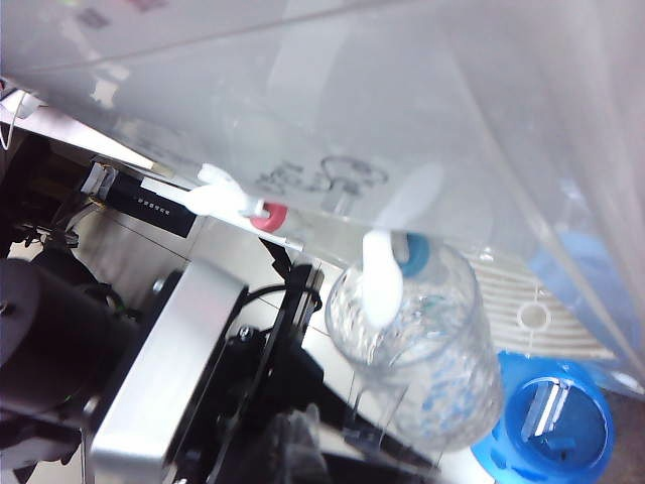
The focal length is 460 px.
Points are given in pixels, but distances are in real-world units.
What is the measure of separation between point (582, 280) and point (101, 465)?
0.539 feet

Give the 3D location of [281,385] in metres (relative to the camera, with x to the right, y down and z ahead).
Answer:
(-0.022, 0.068, 0.215)

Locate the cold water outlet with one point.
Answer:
(413, 253)

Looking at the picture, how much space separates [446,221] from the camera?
0.141 meters

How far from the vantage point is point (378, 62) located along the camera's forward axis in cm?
7.3

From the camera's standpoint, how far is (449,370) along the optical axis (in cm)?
21.4

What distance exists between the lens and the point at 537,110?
7.4cm

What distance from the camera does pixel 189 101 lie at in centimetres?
12.9

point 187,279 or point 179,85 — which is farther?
point 187,279

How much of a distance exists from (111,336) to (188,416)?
0.342ft

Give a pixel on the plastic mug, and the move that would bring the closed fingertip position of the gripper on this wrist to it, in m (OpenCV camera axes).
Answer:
(417, 342), offset (0.049, 0.008, 0.109)

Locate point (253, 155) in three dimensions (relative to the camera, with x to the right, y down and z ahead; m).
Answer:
(-0.025, -0.029, 0.155)

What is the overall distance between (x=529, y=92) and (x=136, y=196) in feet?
5.481

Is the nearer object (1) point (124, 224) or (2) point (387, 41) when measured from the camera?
(2) point (387, 41)

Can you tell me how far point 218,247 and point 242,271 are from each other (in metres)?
0.178

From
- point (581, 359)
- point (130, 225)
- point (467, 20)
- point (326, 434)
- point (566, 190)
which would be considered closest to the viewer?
point (467, 20)

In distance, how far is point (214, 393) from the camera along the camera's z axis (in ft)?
0.713

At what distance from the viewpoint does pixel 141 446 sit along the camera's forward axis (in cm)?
14.2

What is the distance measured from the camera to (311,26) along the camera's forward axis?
71 millimetres
